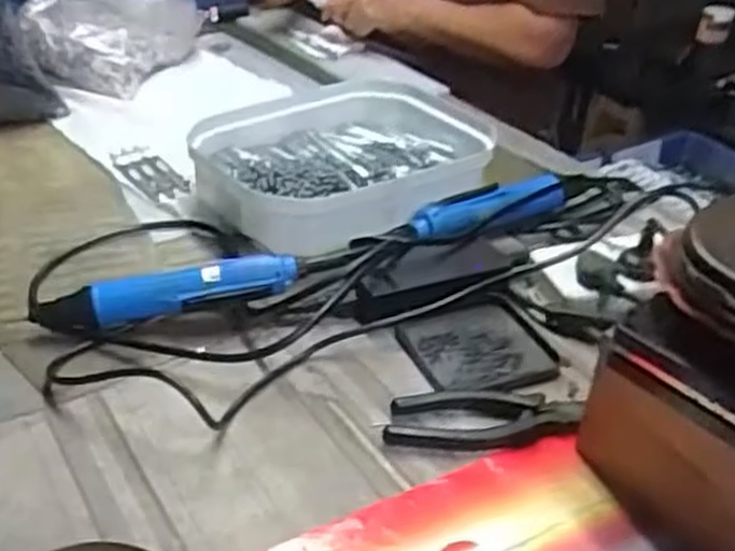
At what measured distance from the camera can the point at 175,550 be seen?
492mm

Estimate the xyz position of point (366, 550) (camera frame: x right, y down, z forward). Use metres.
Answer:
(-0.001, 0.166, 0.505)

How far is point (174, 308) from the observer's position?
2.198 ft

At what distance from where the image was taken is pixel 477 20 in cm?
120.9

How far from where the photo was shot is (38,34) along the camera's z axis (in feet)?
3.653

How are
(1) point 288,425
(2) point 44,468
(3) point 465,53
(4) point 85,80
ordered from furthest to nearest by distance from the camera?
1. (3) point 465,53
2. (4) point 85,80
3. (1) point 288,425
4. (2) point 44,468

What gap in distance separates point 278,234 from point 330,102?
0.844ft

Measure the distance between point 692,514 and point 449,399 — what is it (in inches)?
6.72

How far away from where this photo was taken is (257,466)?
0.558m

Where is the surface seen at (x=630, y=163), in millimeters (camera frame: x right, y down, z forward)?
(365, -156, 1251)

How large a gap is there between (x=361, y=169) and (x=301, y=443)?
1.148 ft

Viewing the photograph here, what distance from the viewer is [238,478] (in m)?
0.547

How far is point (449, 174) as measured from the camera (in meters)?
0.807

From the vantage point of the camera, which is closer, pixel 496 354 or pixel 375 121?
pixel 496 354

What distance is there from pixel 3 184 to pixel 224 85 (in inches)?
15.29

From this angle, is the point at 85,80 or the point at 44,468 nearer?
the point at 44,468

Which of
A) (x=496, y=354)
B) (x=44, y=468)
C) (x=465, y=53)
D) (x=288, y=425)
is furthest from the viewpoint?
(x=465, y=53)

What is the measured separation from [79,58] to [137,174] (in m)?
0.280

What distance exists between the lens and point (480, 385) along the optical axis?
0.638 meters

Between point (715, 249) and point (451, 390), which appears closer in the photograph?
point (715, 249)

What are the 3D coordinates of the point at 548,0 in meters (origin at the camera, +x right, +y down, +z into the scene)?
(0.245, -0.376, 1.230)

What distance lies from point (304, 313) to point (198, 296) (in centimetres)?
8.6

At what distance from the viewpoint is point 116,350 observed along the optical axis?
0.638 meters
